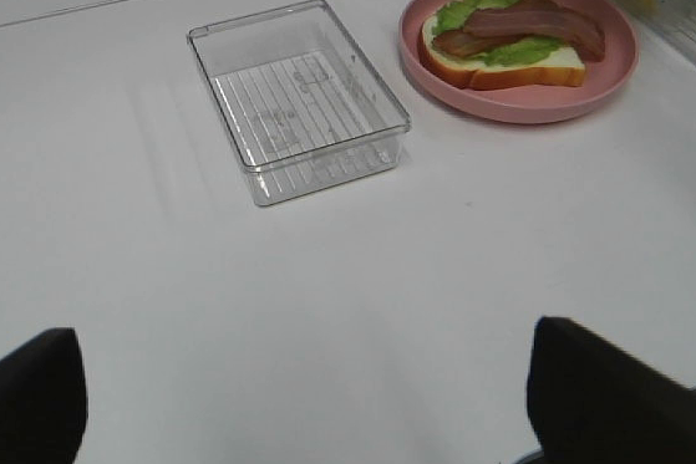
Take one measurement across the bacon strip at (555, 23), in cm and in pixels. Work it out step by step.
True size ≈ 10.8 cm
Edges: (483, 9), (602, 33)
Size in the image = √((602 - 483)² + (33 - 9)²) = 121 px
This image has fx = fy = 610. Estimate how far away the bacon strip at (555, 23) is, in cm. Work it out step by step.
Distance = focal length · true size / size in the image = 610 · 10.8 / 121 = 54.4 cm
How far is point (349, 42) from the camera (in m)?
0.53
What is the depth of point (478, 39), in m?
0.55
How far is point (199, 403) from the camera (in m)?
0.37
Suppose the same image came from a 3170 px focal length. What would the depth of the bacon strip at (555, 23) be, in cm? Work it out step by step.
Distance = focal length · true size / size in the image = 3170 · 10.8 / 121 = 282.9 cm
